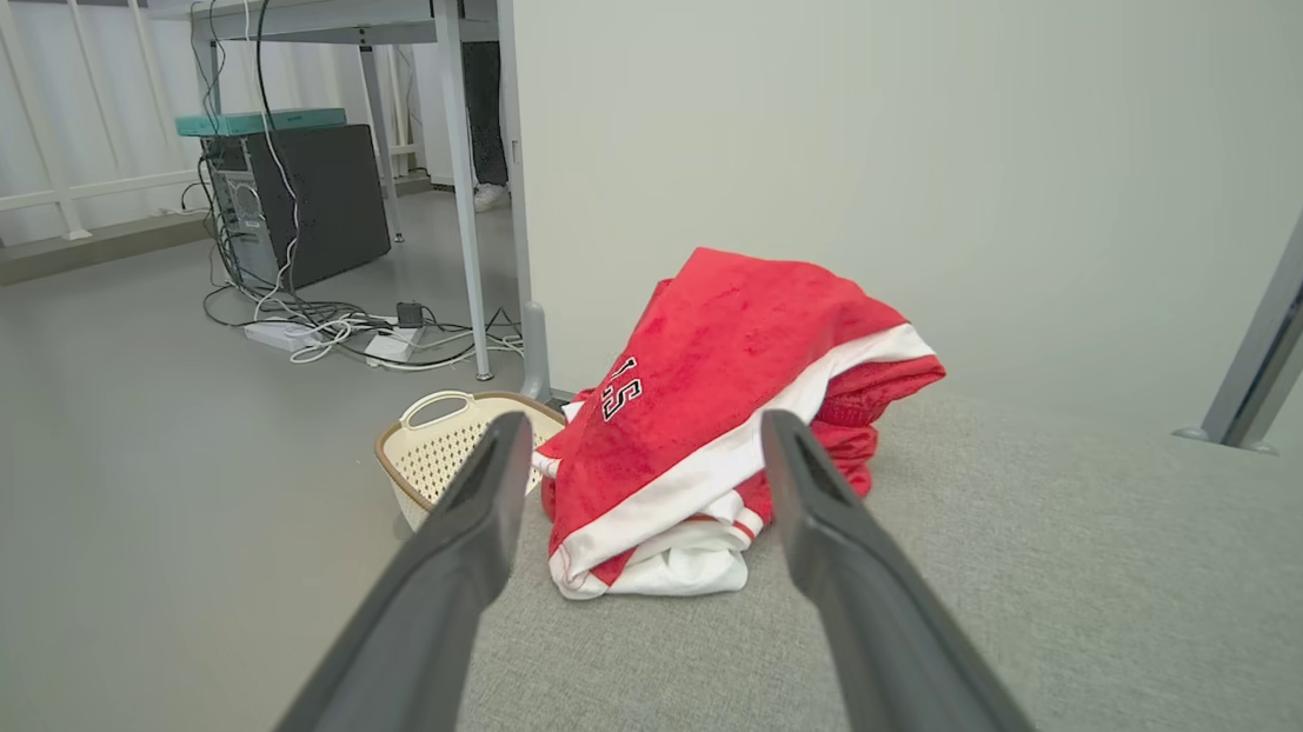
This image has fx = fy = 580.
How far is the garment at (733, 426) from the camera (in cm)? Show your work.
True size ≈ 21.0 cm
Opposite edges: (608, 592), (845, 280)
Size in the image = √((845 - 608)² + (592 - 280)²) = 392 px
Distance = focal length · true size / size in the image = 580 · 21.0 / 392 = 31.1 cm
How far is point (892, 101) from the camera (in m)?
0.690
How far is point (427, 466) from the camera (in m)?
0.876
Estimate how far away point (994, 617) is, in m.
0.261
